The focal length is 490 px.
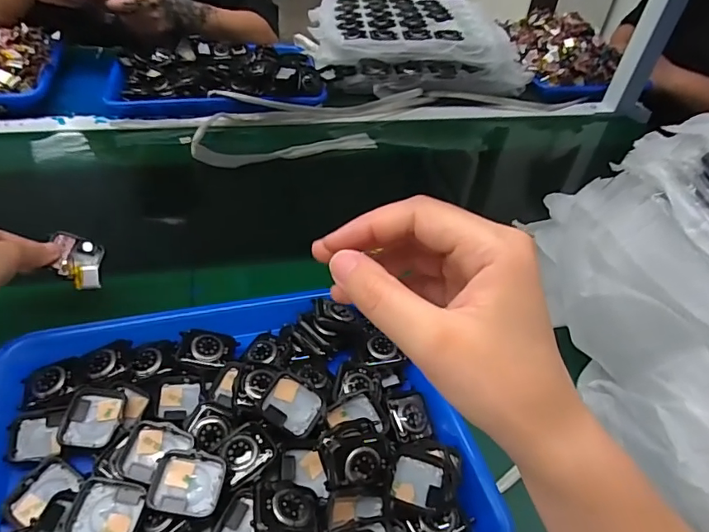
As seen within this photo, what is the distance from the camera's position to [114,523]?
0.293m

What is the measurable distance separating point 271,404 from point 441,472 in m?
0.123

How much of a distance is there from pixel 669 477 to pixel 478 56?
2.186 ft

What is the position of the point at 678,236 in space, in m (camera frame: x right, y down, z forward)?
(0.213, -0.019, 0.320)

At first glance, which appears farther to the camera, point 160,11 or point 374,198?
point 374,198

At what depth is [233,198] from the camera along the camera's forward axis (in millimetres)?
1160

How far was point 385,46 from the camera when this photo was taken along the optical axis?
76.3cm

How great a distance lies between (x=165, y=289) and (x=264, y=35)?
0.544 meters

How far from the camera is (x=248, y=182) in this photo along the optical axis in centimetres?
116.9

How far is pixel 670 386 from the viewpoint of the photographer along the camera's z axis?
0.323 meters

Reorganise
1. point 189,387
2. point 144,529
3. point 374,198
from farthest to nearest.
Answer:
point 374,198
point 189,387
point 144,529

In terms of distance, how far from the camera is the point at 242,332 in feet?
1.328

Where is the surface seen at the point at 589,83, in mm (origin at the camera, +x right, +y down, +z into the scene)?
(400, -311, 827)

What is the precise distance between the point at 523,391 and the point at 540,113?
0.754 metres

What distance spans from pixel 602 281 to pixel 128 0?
77.2cm

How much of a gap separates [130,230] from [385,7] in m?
0.714

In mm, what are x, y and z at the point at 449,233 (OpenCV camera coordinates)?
(38, -13, 193)

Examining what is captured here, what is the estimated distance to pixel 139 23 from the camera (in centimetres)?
77.8

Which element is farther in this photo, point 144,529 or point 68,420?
point 68,420

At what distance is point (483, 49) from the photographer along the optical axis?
0.775 metres

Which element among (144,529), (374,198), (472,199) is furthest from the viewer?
(374,198)

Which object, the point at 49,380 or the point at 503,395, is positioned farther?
the point at 49,380

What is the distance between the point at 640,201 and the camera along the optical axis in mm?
343
